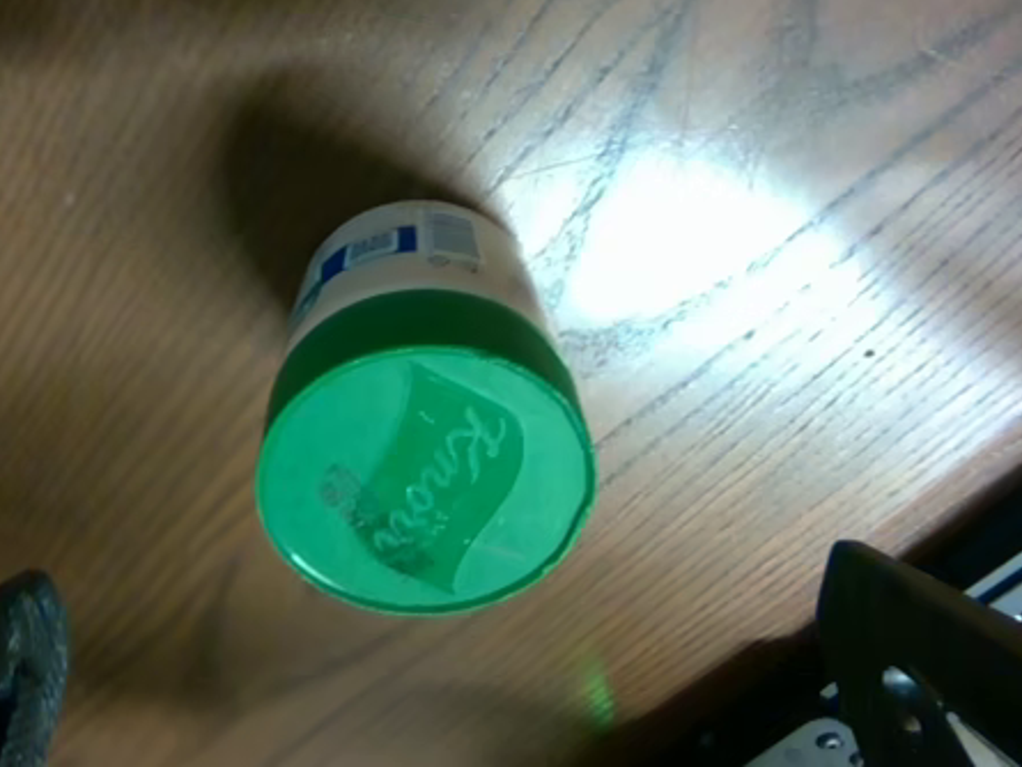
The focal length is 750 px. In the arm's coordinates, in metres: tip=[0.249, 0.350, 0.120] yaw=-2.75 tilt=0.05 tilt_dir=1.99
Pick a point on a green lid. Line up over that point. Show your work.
Green lid: at (423, 481)
Spot straight below the gripper: (427, 433)
Offset right in the image: about -0.001 m
Offset up in the image: about -0.010 m
Image right, in the arm's axes = (cos(yaw), sin(yaw)) = (cos(-2.75), sin(-2.75)) = (-0.924, -0.382)
Image up, in the arm's axes = (-sin(yaw), cos(yaw)) = (0.382, -0.924)
Move = offset right * image right + offset up * image up = -0.001 * (-0.924, -0.382) + (-0.010) * (0.382, -0.924) = (-0.003, 0.010) m
Target = tip + move = (0.249, 0.350) + (-0.003, 0.010) = (0.246, 0.360) m
Length of the move = sqrt((-0.003)^2 + 0.010^2) = 0.010 m
Lined up before moving (within 0.02 m)? 0.010 < 0.02, so yes
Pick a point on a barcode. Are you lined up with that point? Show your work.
Barcode: at (453, 233)
Spot straight below the gripper: (427, 433)
Offset right in the image: about 0.006 m
Offset up in the image: about 0.019 m
Image right, in the arm's axes = (cos(yaw), sin(yaw)) = (cos(-2.75), sin(-2.75)) = (-0.924, -0.382)
Image up, in the arm's axes = (-sin(yaw), cos(yaw)) = (0.382, -0.924)
Move = offset right * image right + offset up * image up = 0.006 * (-0.924, -0.382) + 0.019 * (0.382, -0.924) = (0.002, -0.020) m
Target = tip + move = (0.249, 0.350) + (0.002, -0.020) = (0.251, 0.330) m
Length of the move = sqrt(0.002^2 + (-0.020)^2) = 0.02010 m
Lined up (within 0.02 m)? 0.02010 >= 0.02, so no
